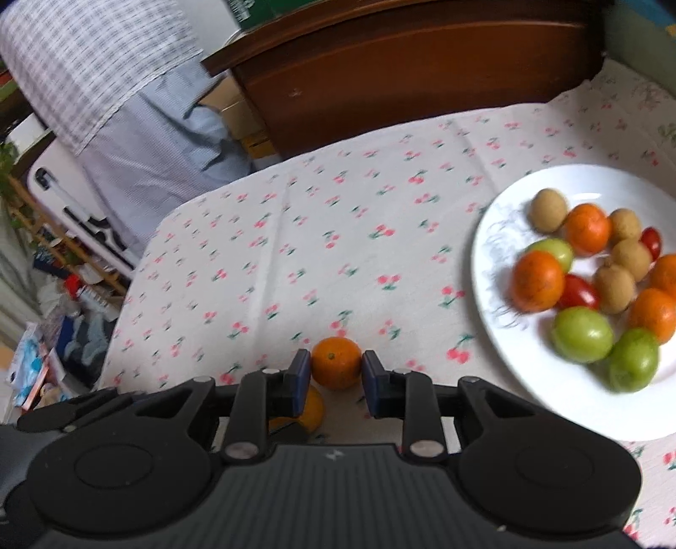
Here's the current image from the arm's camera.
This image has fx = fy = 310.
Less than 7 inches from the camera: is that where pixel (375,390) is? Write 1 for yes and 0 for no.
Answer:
1
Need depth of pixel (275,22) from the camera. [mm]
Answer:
around 244 millimeters
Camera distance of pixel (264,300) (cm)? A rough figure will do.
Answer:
around 24 centimeters
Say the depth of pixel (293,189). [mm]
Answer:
around 310 millimeters
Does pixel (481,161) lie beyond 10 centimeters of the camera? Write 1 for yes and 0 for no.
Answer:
1
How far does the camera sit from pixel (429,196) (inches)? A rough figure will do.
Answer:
around 9 inches
